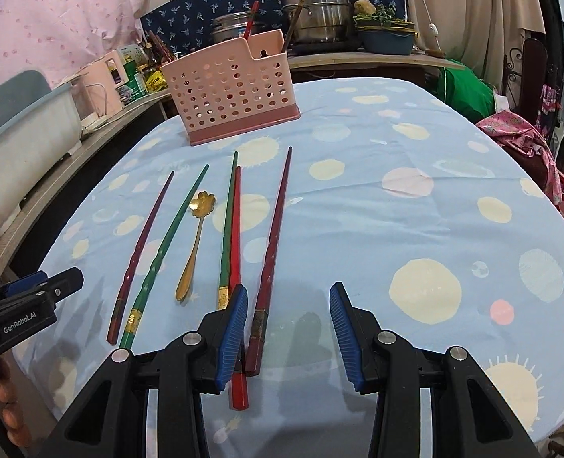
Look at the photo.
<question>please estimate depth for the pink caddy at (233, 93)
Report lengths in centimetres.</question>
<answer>Maybe 31.7 centimetres.</answer>
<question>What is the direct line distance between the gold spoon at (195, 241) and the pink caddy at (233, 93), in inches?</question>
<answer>Best guess: 9.2 inches.</answer>
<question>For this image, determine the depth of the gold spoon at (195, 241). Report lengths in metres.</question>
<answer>Estimated at 0.206 metres.</answer>
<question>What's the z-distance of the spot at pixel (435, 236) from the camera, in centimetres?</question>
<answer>Close to 15.4 centimetres.</answer>
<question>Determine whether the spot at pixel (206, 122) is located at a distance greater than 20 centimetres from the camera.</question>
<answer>Yes.</answer>
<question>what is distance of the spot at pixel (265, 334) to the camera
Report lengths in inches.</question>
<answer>5.3 inches from the camera.</answer>
